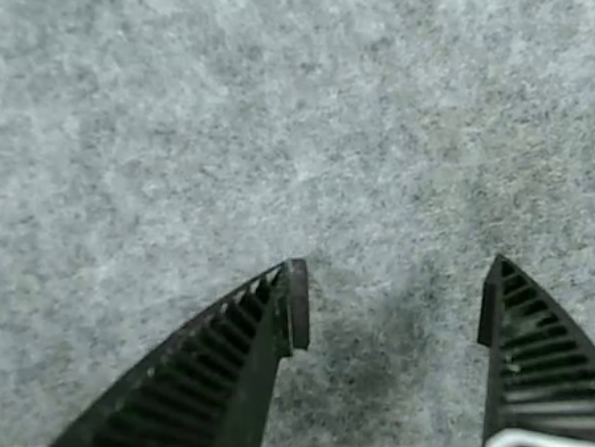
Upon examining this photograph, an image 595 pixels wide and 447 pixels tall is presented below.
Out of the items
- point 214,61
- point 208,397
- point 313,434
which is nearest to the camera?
point 208,397

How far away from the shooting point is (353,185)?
0.430 feet

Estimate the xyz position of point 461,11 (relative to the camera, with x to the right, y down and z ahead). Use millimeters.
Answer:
(35, -45, 124)

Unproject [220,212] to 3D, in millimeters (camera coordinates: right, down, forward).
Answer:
(-16, -2, 129)

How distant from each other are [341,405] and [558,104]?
0.09m

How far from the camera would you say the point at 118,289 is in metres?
0.13

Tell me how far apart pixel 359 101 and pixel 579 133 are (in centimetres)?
5.3

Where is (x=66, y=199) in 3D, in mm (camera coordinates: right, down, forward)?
(-46, -5, 125)

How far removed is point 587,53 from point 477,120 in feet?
0.09

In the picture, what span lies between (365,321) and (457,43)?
66 mm

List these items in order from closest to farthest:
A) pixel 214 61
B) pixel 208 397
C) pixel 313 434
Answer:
pixel 208 397 → pixel 214 61 → pixel 313 434

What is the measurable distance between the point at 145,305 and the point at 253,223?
0.03m

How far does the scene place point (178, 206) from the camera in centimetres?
12.8

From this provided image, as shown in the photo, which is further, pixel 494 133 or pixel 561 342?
pixel 494 133

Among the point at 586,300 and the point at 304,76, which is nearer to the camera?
the point at 304,76

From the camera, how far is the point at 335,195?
0.431 ft

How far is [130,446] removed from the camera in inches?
3.28

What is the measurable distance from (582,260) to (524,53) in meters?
0.05

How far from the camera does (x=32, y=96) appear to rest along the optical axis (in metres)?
0.12

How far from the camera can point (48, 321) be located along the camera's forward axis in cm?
13.2

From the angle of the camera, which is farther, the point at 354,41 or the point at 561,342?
the point at 354,41

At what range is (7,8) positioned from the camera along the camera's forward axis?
0.11 m

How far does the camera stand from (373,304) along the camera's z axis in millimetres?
141
